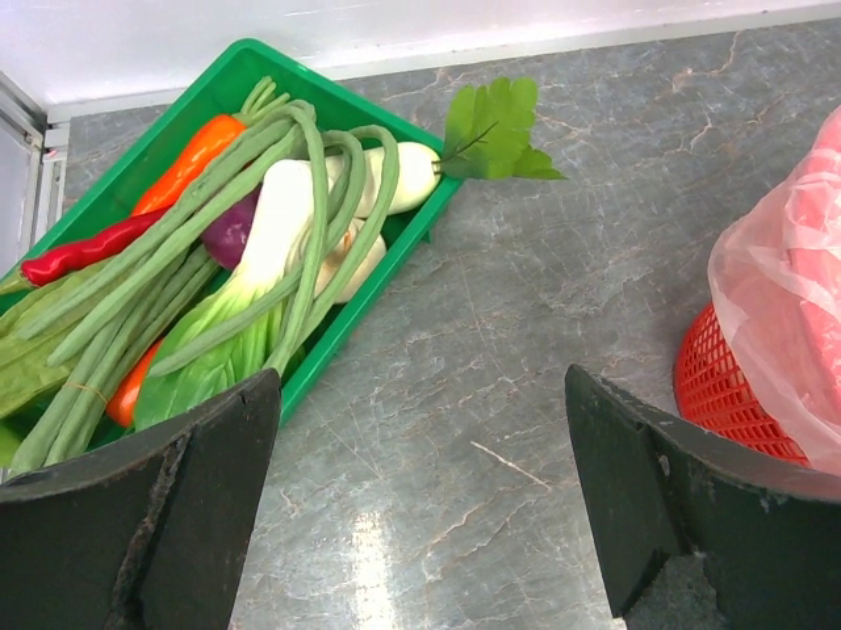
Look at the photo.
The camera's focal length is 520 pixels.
the red basket seen at x=716, y=400 or the pink bag seen at x=775, y=263 closer to end-of-arm tool = The pink bag.
the vegetable tray seen at x=224, y=85 lateral offset from jaws = Left by 18 cm.
the vegetable tray seen at x=224, y=85 forward offset from the gripper tips along the gripper's pointing direction = 37 cm.
